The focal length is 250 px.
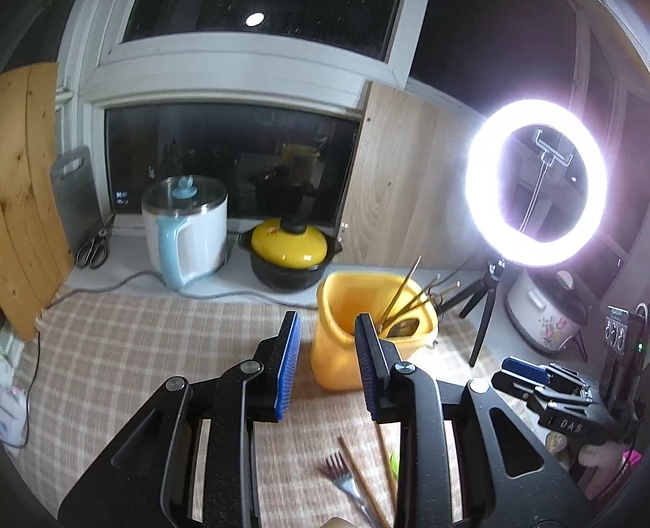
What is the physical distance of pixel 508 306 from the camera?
0.550 m

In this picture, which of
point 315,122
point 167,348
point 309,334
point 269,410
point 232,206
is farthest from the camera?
point 232,206

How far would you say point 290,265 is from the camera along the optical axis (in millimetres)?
411

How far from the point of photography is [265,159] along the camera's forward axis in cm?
52.2

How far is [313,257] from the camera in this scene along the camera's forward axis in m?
0.433

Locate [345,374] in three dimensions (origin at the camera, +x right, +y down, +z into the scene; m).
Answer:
(0.024, 0.142, 0.279)

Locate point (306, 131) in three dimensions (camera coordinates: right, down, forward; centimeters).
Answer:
(-4.3, -27.7, 50.2)

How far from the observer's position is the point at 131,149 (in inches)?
16.30

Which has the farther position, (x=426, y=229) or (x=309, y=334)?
(x=426, y=229)

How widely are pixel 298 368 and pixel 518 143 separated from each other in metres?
0.830

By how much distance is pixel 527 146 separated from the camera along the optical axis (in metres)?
0.547

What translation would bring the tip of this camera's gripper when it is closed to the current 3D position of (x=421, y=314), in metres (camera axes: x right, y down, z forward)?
(0.123, 0.040, 0.171)

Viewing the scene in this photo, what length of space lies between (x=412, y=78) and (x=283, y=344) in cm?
61.0

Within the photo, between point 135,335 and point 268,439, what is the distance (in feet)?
0.826

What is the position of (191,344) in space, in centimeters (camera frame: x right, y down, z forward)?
(-19.9, 13.0, 31.7)

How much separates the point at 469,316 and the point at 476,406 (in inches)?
21.92

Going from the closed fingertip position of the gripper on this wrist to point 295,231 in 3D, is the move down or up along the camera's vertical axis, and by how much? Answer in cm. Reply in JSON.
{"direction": "up", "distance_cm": 8.0}

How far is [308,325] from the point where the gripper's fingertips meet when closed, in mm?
291

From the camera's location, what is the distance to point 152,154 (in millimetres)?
442

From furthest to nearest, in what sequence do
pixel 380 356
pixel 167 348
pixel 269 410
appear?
pixel 167 348
pixel 380 356
pixel 269 410

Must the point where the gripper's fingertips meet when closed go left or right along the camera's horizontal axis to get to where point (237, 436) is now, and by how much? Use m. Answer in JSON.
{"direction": "left", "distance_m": 0.021}

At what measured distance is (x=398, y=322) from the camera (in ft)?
1.064

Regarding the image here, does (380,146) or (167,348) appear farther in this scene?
(380,146)

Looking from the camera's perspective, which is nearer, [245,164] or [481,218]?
[481,218]

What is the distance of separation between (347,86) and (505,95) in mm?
531

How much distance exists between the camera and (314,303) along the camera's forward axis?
1.489ft
